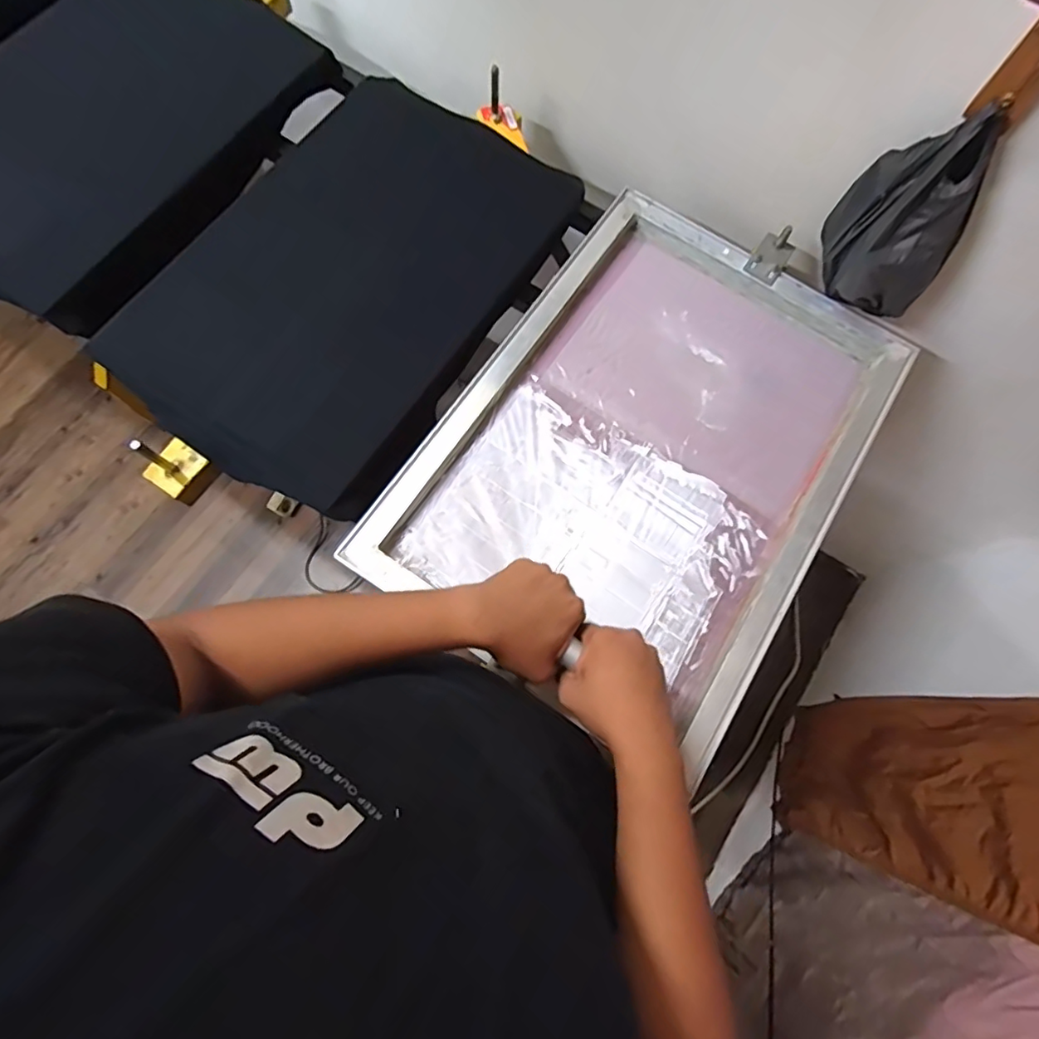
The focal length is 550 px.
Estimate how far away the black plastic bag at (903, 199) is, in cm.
67.7
